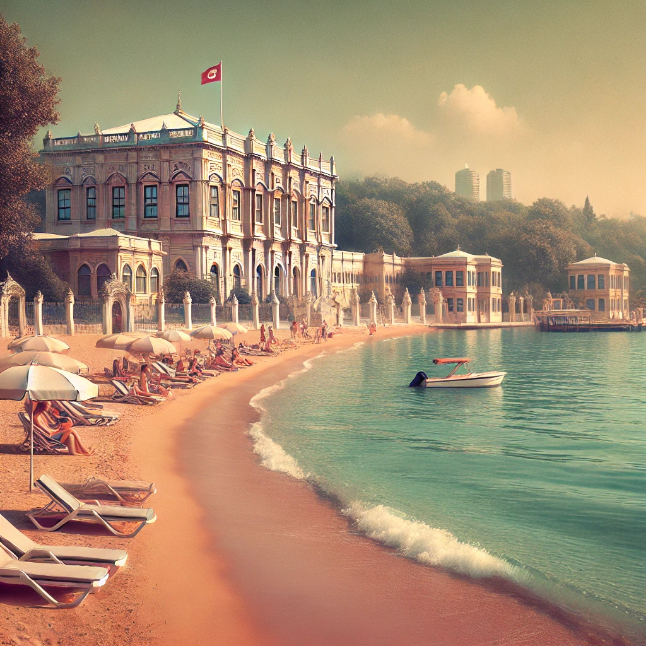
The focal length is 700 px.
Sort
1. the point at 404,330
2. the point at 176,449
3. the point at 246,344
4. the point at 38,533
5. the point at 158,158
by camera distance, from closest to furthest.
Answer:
1. the point at 38,533
2. the point at 176,449
3. the point at 246,344
4. the point at 158,158
5. the point at 404,330

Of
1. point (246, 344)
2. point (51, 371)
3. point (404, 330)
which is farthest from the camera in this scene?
point (404, 330)

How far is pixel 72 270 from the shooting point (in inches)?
1820

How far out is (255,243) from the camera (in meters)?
60.1

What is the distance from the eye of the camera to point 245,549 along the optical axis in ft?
33.8

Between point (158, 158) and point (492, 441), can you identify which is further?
point (158, 158)

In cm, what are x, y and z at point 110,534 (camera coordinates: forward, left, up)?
(1005, 304, -303)

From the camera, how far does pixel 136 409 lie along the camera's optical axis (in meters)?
20.8

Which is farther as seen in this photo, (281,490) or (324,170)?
(324,170)

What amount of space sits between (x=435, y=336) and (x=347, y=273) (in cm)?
1750

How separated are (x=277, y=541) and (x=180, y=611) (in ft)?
8.62

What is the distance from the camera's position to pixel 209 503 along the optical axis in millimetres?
12383

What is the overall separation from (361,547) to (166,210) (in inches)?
1852

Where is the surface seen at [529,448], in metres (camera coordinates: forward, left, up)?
(18.11, -5.32, -3.23)

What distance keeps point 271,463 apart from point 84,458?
3981mm

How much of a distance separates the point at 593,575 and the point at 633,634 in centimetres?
171

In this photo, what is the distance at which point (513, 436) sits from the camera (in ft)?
65.0

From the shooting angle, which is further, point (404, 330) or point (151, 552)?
point (404, 330)

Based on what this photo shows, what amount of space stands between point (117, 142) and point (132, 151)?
1.61 m

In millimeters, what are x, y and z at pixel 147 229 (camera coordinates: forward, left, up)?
(54312, 13527, 7190)

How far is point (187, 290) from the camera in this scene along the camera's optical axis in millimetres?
48750

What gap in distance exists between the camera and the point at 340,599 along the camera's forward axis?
29.0 feet

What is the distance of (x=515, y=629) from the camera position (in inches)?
324
